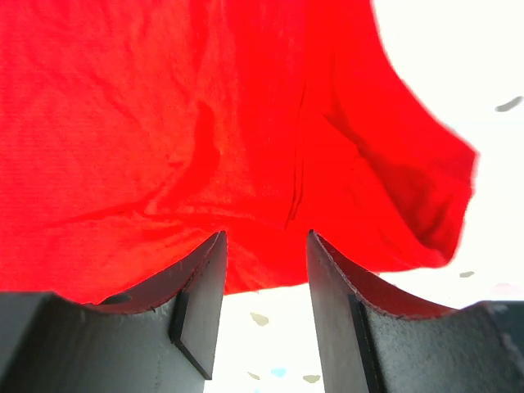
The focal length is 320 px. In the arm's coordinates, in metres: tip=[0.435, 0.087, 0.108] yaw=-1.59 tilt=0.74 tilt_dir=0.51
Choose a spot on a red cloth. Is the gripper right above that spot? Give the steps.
Red cloth: at (164, 123)
Where the gripper would land: (315, 201)
Gap right in the image ~ -0.131 m
Gap up in the image ~ 0.051 m
Image right, in the arm's axes = (cos(yaw), sin(yaw)) = (cos(-1.59), sin(-1.59)) = (-0.019, -1.000)
Image up, in the arm's axes = (-sin(yaw), cos(yaw)) = (1.000, -0.019)
Move = gap right * image right + gap up * image up = -0.131 * (-0.019, -1.000) + 0.051 * (1.000, -0.019) = (0.053, 0.130) m
Target = tip + move = (0.435, 0.087) + (0.053, 0.130) = (0.488, 0.217) m
Length of the move = sqrt(0.053**2 + 0.130**2) = 0.140 m
Lined up (within 0.02 m)? 0.140 >= 0.02, so no
